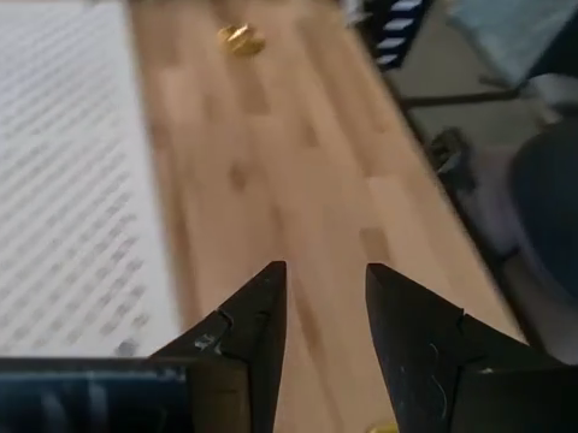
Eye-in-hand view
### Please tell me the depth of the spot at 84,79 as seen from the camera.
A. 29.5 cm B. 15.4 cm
A. 29.5 cm

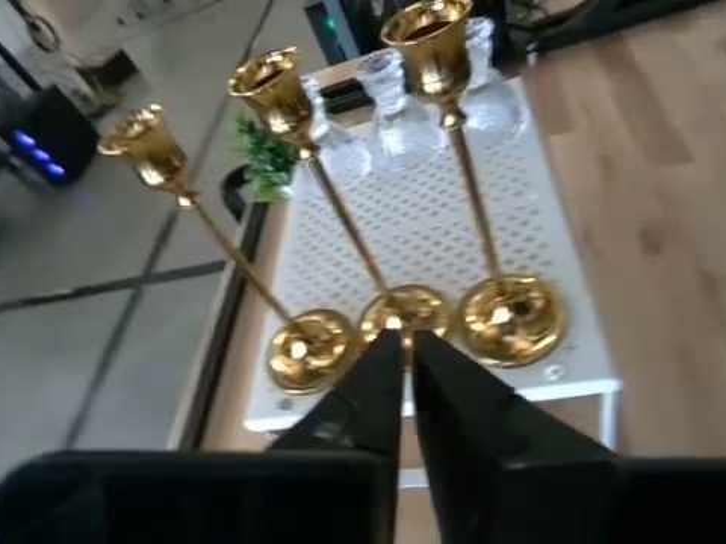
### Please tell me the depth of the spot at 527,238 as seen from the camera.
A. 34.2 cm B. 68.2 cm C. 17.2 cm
A. 34.2 cm

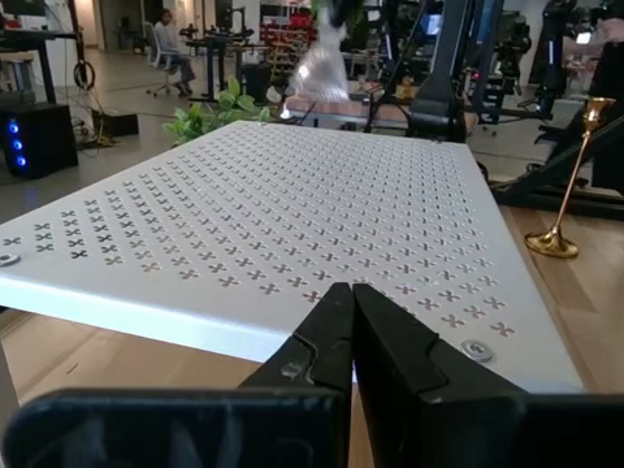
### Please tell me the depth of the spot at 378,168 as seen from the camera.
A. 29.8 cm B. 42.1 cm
A. 29.8 cm

